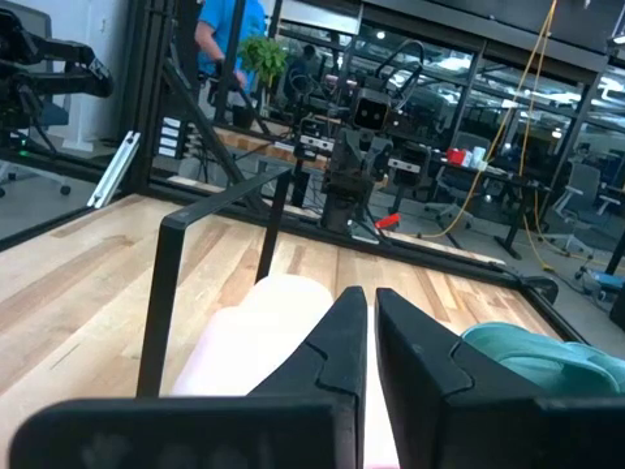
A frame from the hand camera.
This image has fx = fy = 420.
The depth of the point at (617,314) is three hundred twenty-four centimetres.
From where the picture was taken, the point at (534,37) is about four hundred two centimetres away.
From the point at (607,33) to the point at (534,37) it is seventy-three centimetres.
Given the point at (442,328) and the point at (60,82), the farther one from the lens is the point at (60,82).
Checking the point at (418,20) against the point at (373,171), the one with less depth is the point at (373,171).
